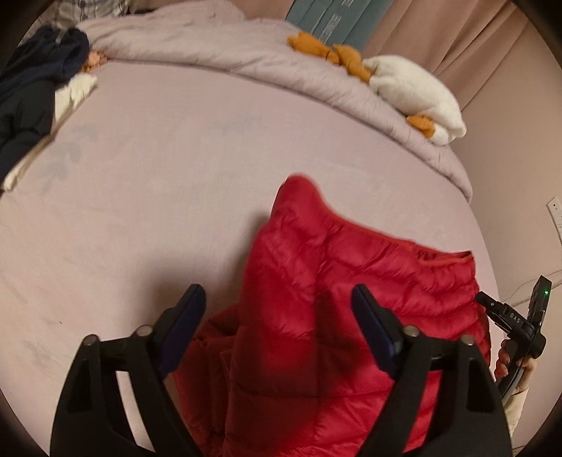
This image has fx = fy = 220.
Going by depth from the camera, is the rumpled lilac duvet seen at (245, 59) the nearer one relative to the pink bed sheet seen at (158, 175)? No
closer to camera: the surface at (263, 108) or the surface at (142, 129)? The surface at (142, 129) is the nearer one.
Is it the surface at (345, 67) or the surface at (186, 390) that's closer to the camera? Looks like the surface at (186, 390).
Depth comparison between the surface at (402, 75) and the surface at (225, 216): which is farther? The surface at (402, 75) is farther.
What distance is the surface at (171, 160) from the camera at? It's roughly 229 mm from the lens.
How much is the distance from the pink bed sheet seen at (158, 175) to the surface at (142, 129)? 102 mm
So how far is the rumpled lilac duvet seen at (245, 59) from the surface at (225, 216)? roughly 412 mm
